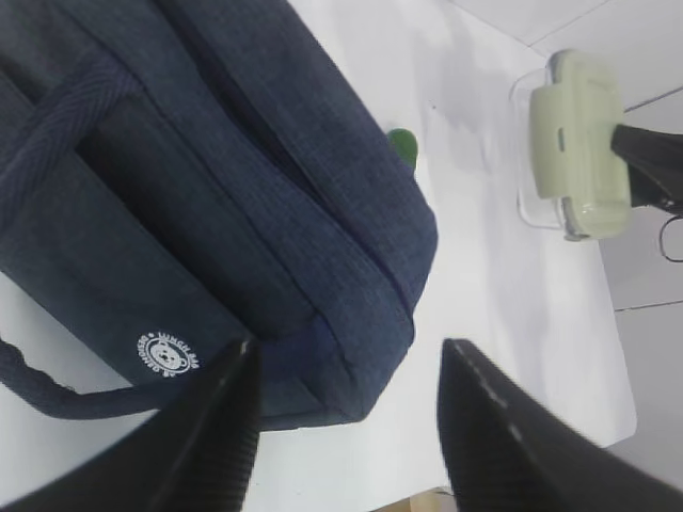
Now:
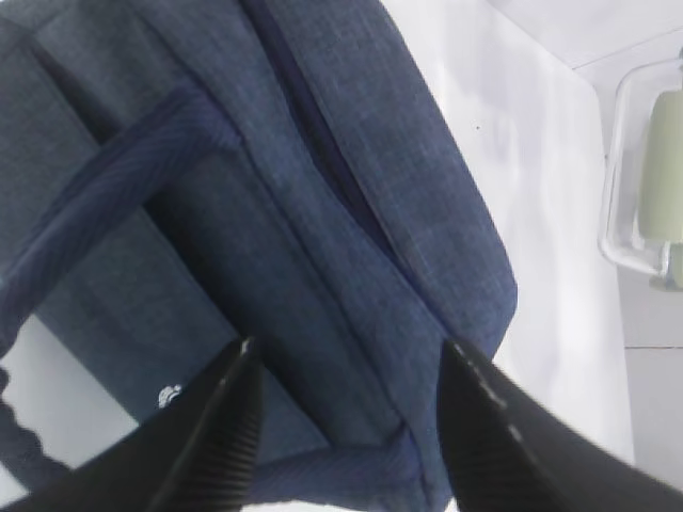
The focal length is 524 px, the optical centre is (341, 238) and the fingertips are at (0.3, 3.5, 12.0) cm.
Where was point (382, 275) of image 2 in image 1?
[296, 203]
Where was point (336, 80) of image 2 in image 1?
[240, 48]
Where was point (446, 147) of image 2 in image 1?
[348, 98]
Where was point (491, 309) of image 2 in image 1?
[411, 235]
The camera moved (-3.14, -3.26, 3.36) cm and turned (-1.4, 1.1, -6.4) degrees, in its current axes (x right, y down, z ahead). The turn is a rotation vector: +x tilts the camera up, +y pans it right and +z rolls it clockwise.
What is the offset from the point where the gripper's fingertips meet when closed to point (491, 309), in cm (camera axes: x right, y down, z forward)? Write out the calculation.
Match in image 1: (411, 235)
Lens distortion: small
With the camera's turn undone = (411, 235) rotated by (1.4, -1.1, 6.4) degrees = (401, 229)
Shift in x = 401 - 491 = -90 px
Pixels from centre = 401 - 341 = 60 px
Depth = (focal length · move right - pixels from centre · move ahead) / shift = (524 · (-3.14) - 60 · 3.36) / (-90) = (-1645.36 - 201.6) / (-90) = -1846.96 / (-90) = 20.5 cm
Right of the camera = (x - centre x) · depth / focal length = (491 - 341) · 20.5 / 524 = 5.9 cm
Down from the camera = (y - centre y) · depth / focal length = (309 - 238) · 20.5 / 524 = 2.8 cm
From the fingertips = (right, down, depth) - fingertips = (5.9, 2.8, 20.5) - (0.3, 3.5, 12.0) = (5.6, -0.7, 8.5) cm
Would the fingertips close on that exact spot? no
